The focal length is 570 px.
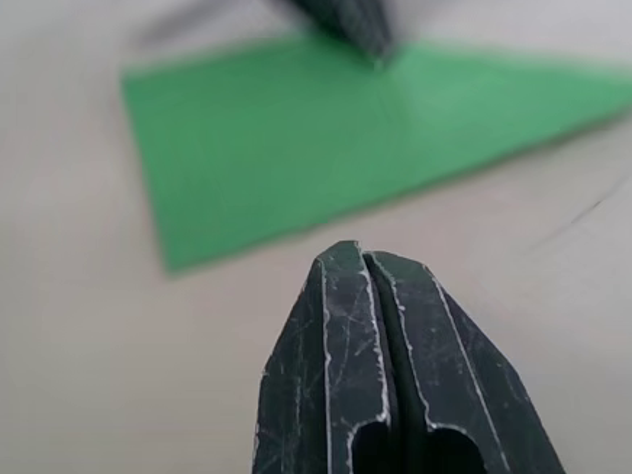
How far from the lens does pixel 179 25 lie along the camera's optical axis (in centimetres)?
21.3

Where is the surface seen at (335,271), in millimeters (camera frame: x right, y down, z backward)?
(3, 5, -80)

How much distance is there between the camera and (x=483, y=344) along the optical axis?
0.229ft

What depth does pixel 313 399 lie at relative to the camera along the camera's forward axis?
6.2 centimetres

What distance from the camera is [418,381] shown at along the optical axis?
0.209 feet

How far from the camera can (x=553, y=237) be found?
14.4cm

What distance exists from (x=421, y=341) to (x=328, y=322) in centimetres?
1.1

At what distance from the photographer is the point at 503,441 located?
0.060m

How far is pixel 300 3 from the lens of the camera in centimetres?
18.4

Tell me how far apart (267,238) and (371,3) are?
0.291 feet

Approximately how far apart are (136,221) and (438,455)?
0.123 metres

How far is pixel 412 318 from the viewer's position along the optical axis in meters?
0.071

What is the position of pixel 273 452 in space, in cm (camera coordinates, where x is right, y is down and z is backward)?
(-0.4, 2.2, -6.0)

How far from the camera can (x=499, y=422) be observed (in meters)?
0.061

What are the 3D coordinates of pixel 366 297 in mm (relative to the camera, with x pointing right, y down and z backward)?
(7, 8, -75)

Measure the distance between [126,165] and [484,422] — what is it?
14.4cm
